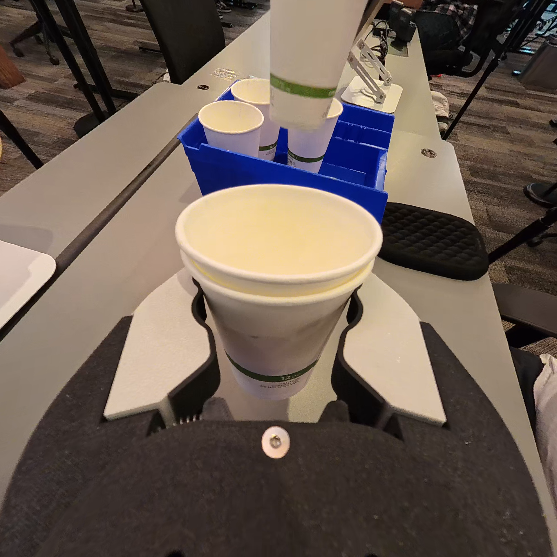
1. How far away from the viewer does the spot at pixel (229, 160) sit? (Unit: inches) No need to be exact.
12 inches
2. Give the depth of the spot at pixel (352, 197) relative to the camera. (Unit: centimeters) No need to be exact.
30 centimeters
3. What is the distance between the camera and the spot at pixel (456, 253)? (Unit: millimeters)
349 millimeters
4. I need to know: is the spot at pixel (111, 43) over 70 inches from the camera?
Yes
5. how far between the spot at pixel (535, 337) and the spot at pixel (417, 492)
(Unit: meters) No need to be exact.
0.68 meters
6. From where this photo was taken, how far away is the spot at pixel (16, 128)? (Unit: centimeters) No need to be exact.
164 centimeters
